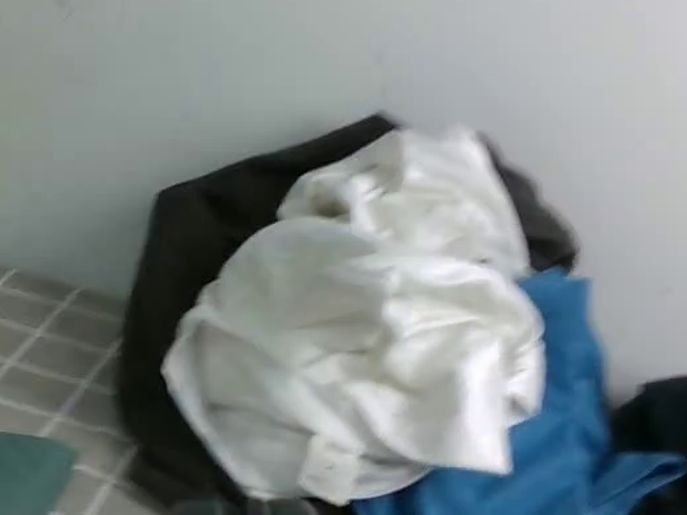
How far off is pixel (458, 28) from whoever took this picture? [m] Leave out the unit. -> 0.666
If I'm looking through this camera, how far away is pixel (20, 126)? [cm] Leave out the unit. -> 74.9
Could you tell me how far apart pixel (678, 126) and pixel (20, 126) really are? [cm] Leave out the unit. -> 39.1
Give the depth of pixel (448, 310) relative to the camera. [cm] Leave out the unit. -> 58.2
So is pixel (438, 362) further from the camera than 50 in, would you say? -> No.
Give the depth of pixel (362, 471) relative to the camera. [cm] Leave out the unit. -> 57.0
